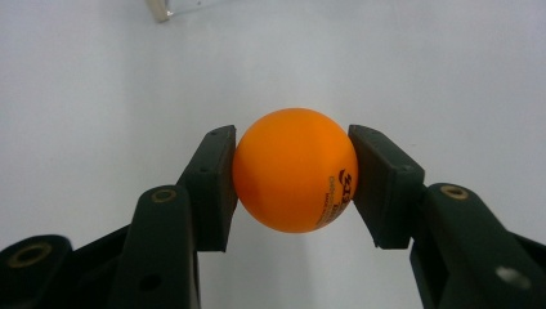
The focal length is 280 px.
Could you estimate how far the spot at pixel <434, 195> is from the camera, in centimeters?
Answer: 7.1
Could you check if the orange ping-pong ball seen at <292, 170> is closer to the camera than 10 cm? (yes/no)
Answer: Yes.
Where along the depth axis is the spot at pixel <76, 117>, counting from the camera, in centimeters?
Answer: 20.9
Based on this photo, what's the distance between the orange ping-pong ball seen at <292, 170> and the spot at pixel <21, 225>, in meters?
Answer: 0.229
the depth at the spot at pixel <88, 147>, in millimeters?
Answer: 206
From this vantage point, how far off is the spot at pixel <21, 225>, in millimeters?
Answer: 203
